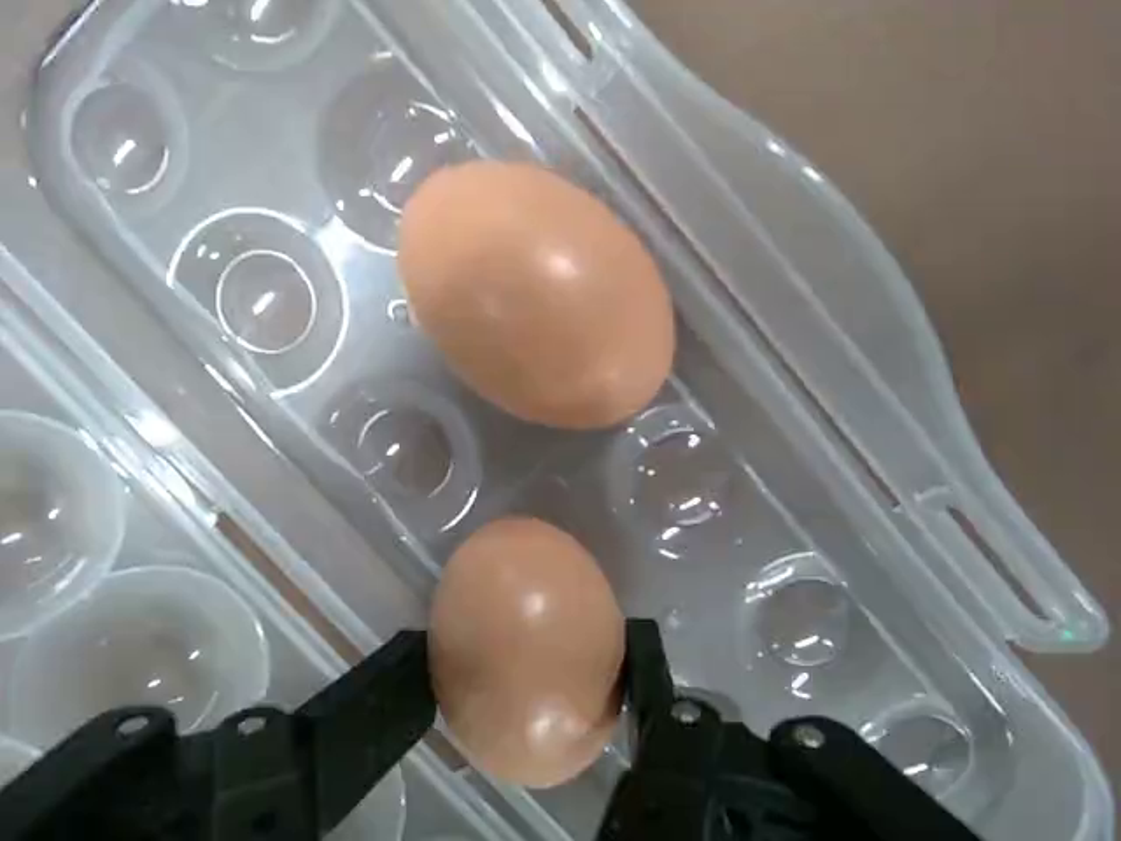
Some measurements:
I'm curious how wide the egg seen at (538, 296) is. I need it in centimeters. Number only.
4.2
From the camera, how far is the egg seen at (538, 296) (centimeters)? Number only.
11.8
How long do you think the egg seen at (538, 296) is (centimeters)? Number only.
6.0
